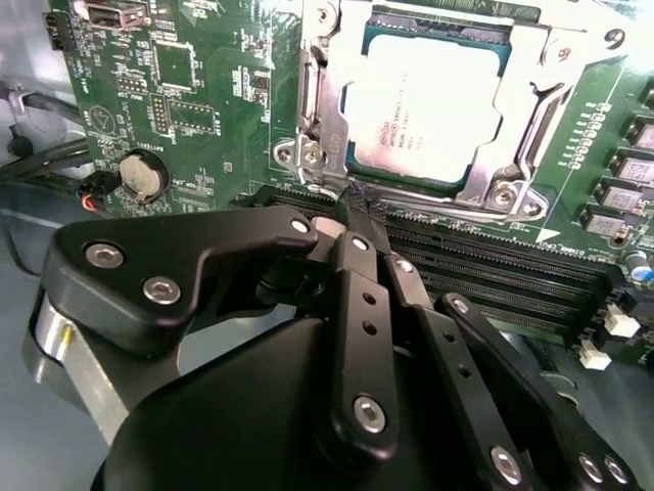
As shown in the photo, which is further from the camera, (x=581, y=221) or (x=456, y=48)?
(x=581, y=221)

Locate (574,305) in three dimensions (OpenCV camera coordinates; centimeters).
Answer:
(9.8, 2.4, 15.9)

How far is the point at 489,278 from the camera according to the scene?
0.541 feet

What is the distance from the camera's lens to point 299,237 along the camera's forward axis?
0.107m

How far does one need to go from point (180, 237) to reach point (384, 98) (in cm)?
8.0

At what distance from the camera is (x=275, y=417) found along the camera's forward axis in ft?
0.208

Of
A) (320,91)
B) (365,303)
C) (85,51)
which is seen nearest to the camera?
(365,303)

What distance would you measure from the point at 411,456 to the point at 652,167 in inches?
4.52

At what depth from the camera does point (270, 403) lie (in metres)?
0.065

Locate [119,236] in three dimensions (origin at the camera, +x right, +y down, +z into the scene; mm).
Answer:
(-39, -1, 77)

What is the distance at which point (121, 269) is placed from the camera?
0.071m

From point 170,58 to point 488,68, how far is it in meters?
0.112

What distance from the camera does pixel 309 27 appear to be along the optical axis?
0.126m

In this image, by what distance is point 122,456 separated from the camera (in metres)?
0.051

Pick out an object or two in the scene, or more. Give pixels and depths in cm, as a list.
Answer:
- green board (204, 91): 15.4 cm
- socket (439, 20): 11.5 cm
- flat silvery square cpu (424, 97): 12.6 cm
- thin silvery metal cpu cover (329, 113): 13.8 cm

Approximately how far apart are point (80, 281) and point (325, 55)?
0.331 ft

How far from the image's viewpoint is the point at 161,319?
6.7 centimetres

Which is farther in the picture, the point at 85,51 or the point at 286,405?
the point at 85,51
